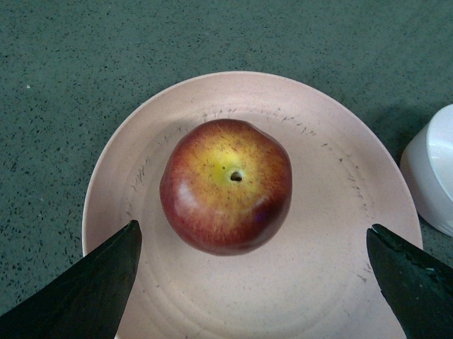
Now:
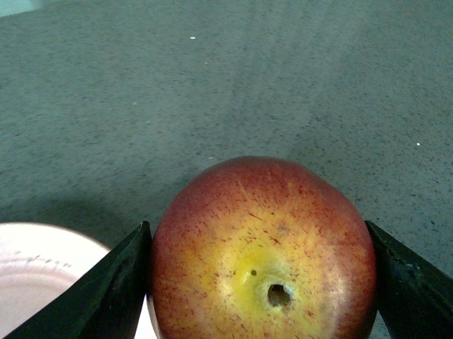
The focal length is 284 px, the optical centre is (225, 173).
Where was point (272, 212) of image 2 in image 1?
moved
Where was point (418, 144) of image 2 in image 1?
out of view
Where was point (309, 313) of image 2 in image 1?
moved
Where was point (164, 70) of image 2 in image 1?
[381, 18]
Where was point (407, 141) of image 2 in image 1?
out of view
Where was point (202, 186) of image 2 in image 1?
moved
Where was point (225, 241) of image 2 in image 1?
moved
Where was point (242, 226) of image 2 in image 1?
moved
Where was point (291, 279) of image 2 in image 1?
moved
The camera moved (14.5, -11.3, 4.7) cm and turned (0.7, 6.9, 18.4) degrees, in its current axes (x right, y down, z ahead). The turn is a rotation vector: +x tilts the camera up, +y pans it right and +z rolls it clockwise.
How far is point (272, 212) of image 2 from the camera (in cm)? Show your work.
Same point in image 1: it moved, so can't triangulate
Depth by eye ~ 7.5 cm
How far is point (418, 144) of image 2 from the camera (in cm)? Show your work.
Same point in image 1: out of view, so can't triangulate
Depth by eye ~ 30.4 cm
